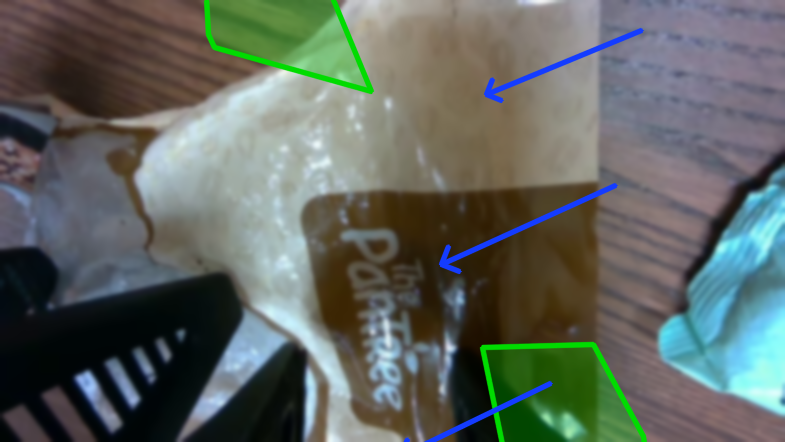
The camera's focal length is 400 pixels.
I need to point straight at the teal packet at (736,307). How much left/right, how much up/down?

Approximately 84mm to the right and 13mm up.

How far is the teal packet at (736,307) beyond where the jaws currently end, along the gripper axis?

About 6mm, forward only.

